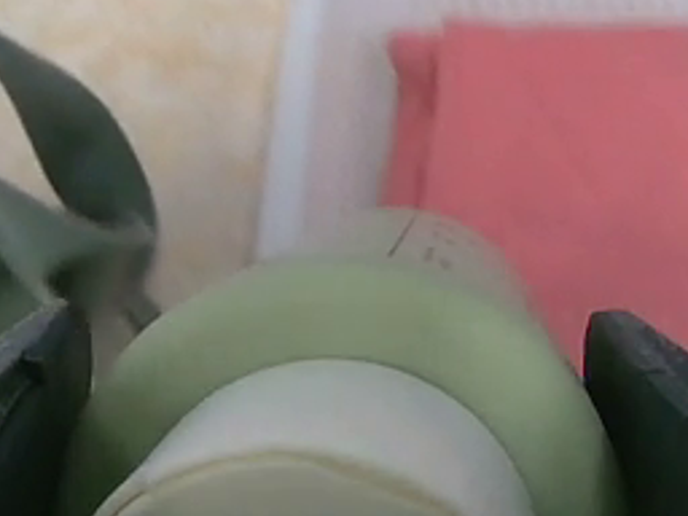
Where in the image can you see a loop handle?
[44, 106]

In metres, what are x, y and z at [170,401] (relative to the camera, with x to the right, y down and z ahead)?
(-0.019, 0.015, 0.115)

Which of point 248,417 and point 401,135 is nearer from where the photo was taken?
point 248,417

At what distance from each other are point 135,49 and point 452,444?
1.865ft

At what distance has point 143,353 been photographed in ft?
0.392

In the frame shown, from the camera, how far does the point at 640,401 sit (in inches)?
4.39

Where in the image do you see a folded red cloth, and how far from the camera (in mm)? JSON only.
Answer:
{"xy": [662, 173], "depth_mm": 526}

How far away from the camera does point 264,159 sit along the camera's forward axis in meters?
0.594

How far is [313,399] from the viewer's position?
97 millimetres

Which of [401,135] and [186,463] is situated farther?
[401,135]

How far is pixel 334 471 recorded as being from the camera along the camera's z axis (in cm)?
8.6

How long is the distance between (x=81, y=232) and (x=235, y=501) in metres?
0.195

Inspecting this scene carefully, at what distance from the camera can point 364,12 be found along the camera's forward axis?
1.789 ft

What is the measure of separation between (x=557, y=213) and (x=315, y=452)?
17.85 inches

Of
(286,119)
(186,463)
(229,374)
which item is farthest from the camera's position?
(286,119)

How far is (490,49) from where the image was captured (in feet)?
1.806

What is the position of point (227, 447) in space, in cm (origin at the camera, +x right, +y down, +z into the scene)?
(-1.0, 1.5, 8.8)

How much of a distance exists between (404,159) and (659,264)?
0.142 m

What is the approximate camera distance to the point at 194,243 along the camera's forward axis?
0.581m
